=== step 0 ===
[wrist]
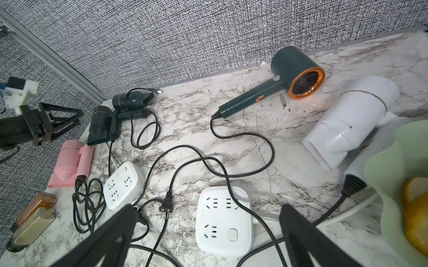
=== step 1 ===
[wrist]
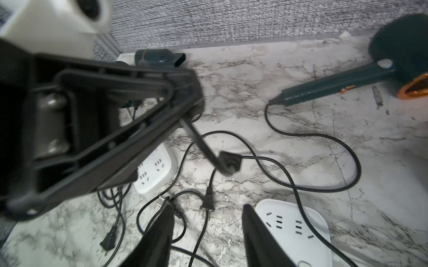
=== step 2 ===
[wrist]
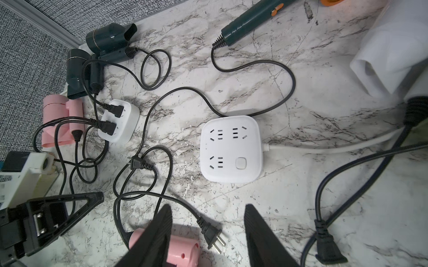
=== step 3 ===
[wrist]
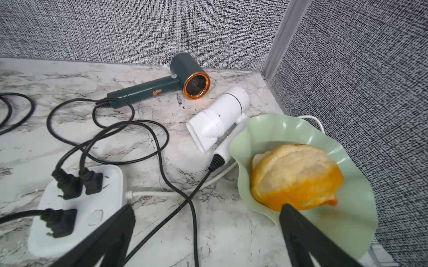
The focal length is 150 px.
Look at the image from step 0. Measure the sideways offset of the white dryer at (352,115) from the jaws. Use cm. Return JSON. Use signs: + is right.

{"right_cm": 23}

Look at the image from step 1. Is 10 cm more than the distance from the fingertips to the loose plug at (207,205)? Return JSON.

{"value": false}

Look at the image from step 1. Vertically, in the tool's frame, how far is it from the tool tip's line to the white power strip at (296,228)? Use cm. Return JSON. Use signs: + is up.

{"up_cm": -13}

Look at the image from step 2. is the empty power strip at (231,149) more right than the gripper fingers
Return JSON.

{"value": true}

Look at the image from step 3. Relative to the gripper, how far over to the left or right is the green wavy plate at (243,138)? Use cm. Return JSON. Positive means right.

{"right_cm": 6}

